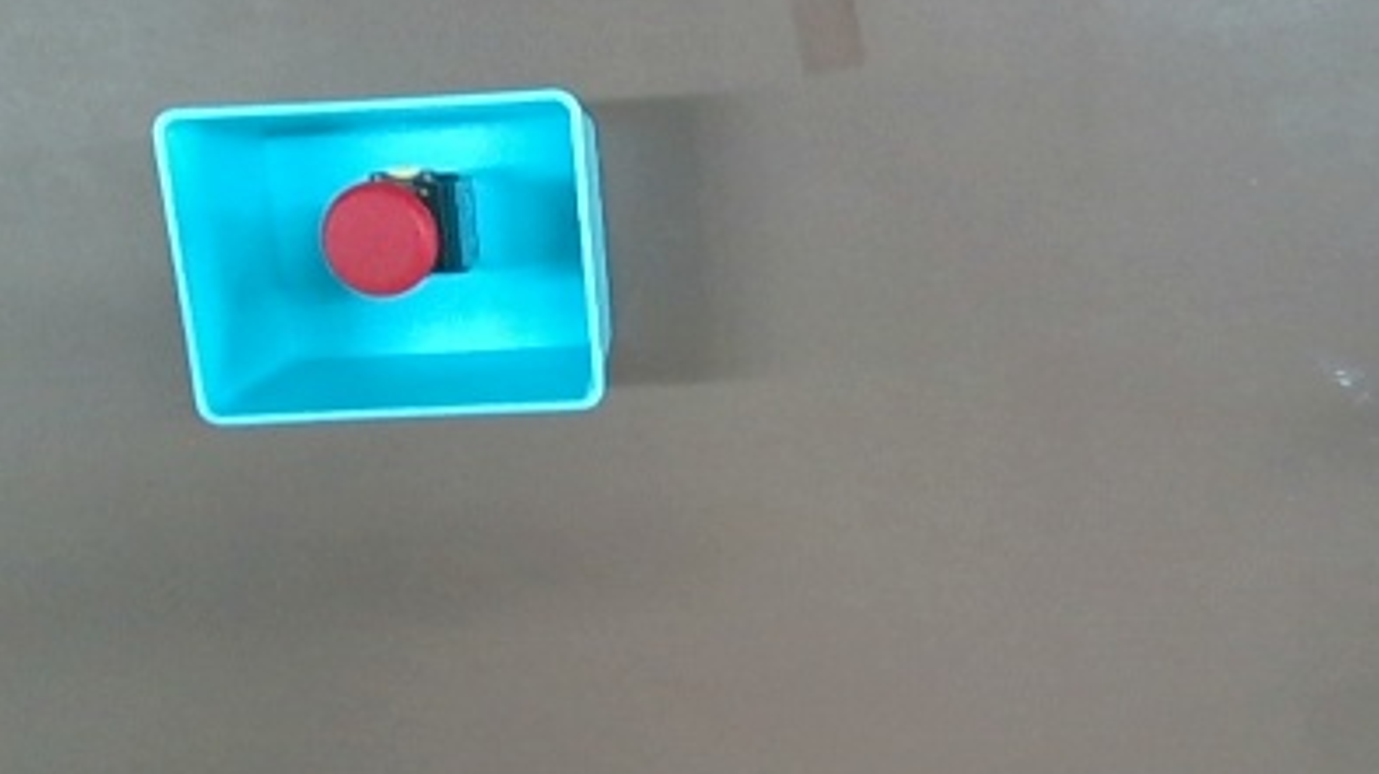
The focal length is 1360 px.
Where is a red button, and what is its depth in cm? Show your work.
Position in the image: (379, 232)
Endpoints: (338, 197), (420, 278)
Apparent span = sqrt((420 - 338)**2 + (278 - 197)**2) = 115 px
Actual span ~ 3.7 cm
Depth = focal length * actual span / apparent span = 1360 * 3.7 / 115 = 43.8 cm
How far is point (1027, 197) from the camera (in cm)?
52.0
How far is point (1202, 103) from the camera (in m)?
0.511
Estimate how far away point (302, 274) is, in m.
0.529
